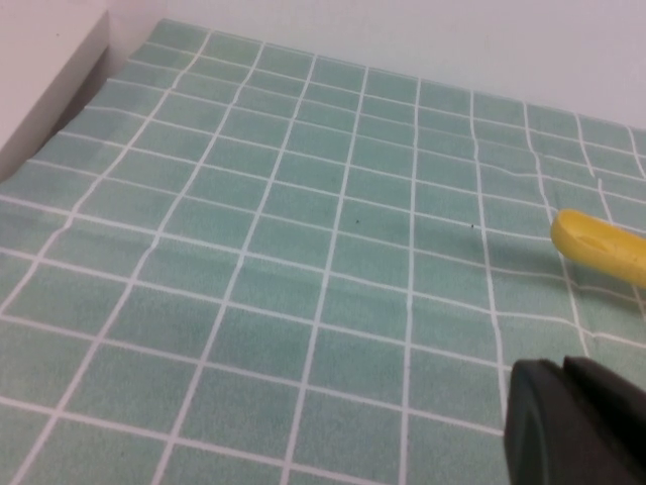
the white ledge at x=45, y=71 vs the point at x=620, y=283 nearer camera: the point at x=620, y=283
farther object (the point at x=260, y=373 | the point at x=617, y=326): the point at x=617, y=326
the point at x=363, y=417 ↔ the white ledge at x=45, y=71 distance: 39.2cm
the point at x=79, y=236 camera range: 36.0cm
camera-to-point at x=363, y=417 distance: 30.1cm
